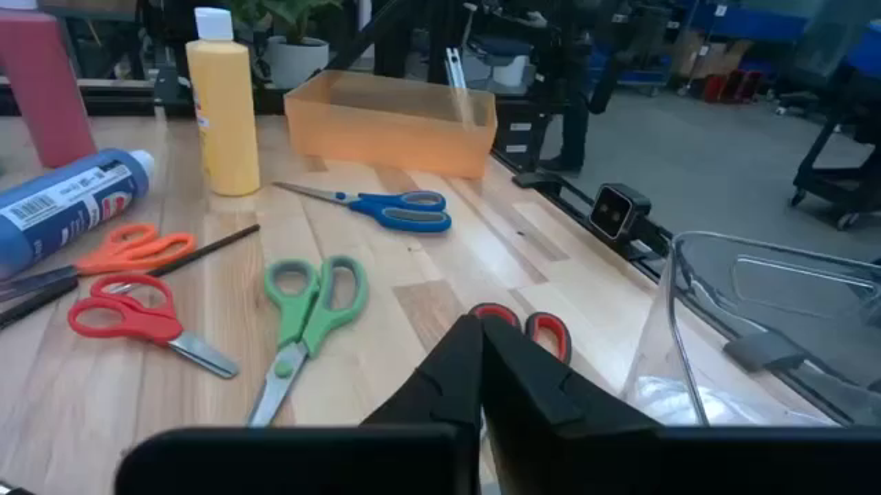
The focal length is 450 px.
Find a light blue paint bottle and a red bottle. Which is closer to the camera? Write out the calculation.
Light blue paint bottle: at (57, 206), depth ≈ 31.9 cm
Red bottle: at (35, 62), depth ≈ 39.6 cm
Compare the depths: 31.9 < 39.6
Closer: light blue paint bottle
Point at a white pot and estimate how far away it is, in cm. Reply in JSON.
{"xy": [295, 61], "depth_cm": 70.3}
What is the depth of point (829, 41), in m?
3.98
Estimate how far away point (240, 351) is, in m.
0.28
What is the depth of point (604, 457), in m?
0.04
